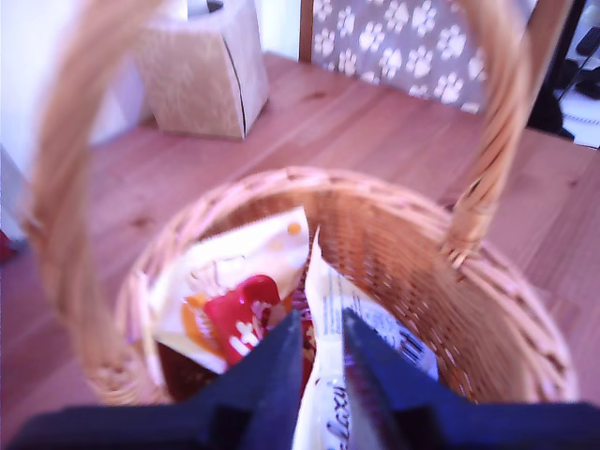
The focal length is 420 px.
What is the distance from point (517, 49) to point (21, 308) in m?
0.393

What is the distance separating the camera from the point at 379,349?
0.330 ft

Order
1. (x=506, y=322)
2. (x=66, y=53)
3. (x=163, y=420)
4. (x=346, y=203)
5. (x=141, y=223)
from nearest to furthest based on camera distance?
(x=163, y=420)
(x=66, y=53)
(x=506, y=322)
(x=346, y=203)
(x=141, y=223)

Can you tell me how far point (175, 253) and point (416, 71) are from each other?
1.356ft

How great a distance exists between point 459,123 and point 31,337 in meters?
0.460

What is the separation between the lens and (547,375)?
15.7cm

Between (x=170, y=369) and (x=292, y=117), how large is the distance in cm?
38.3

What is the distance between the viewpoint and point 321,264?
220mm

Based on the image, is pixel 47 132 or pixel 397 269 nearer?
pixel 47 132

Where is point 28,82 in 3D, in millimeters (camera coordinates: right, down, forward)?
(-280, -148, 428)

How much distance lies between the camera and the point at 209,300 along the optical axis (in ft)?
0.718

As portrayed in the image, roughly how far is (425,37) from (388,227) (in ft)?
1.145

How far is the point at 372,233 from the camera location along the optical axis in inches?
9.83

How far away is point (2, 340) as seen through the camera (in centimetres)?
33.4

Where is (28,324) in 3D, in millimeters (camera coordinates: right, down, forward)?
(-222, 76, 340)

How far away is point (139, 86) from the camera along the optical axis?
51.6 cm

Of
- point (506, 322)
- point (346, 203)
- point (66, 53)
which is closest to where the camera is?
point (66, 53)

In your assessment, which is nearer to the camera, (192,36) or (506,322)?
(506,322)

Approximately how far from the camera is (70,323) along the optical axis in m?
0.136

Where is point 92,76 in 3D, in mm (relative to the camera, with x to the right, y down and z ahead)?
(-50, -36, 100)

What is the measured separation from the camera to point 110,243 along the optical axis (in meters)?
0.394

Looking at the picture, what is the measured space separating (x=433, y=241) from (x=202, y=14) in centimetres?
36.2

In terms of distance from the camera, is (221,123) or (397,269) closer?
(397,269)
